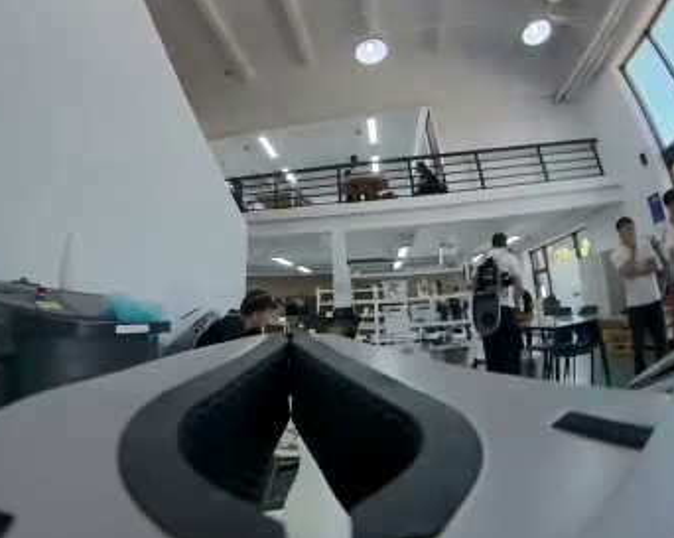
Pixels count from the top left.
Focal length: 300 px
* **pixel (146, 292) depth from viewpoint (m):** 1.80
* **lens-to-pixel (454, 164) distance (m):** 5.52
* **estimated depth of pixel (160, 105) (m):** 1.79
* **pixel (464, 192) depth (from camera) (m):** 5.17
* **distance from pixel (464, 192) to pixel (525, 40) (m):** 3.01
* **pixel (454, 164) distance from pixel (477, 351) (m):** 3.40
